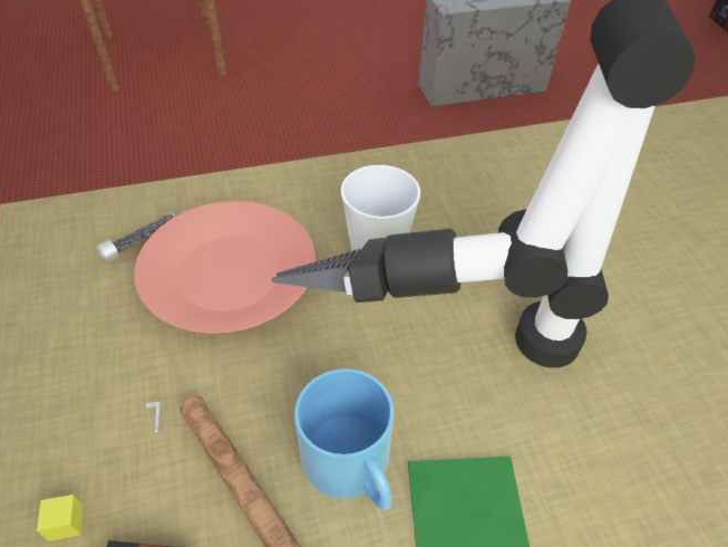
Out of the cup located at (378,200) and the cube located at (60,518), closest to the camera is the cube.
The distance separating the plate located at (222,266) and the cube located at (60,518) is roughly 13 inches.
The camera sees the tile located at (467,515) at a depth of 23 inches.
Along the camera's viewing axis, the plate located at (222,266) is 30 inches out.
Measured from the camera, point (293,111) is 87 inches away.
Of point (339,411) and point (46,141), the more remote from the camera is point (46,141).
